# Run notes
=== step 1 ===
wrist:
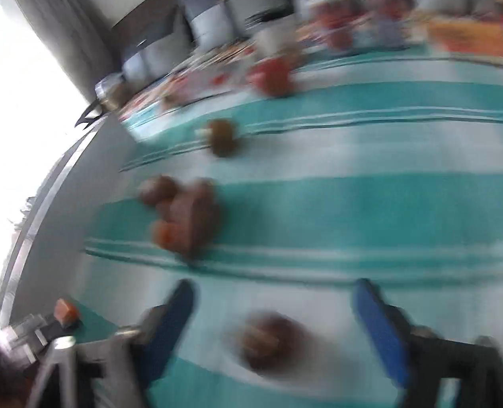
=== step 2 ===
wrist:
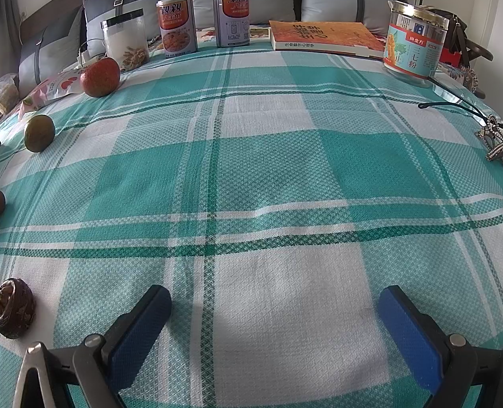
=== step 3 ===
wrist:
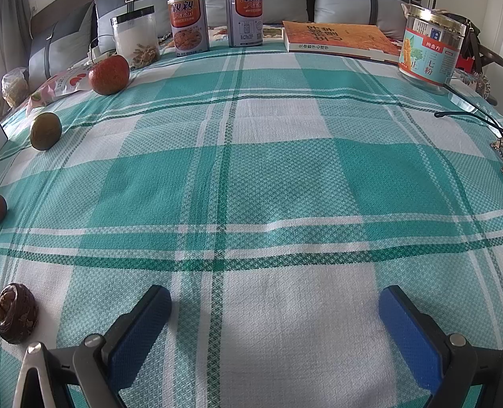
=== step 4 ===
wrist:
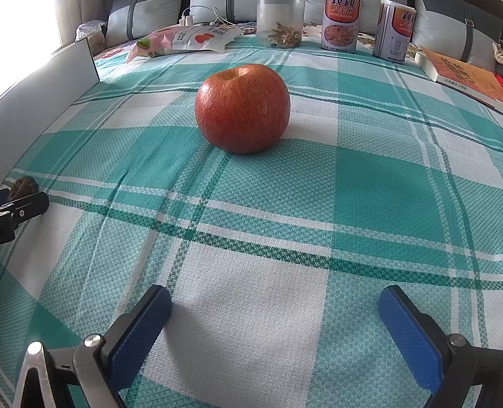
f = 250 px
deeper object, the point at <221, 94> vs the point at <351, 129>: The point at <351, 129>.
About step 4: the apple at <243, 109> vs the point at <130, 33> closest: The apple at <243, 109>.
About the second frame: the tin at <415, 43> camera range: 22.5 centimetres.
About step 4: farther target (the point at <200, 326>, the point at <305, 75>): The point at <305, 75>.
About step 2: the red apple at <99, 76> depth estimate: 26.3 centimetres.
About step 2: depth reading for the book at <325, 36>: 34.1 centimetres.
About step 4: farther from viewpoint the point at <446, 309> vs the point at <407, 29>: The point at <407, 29>.
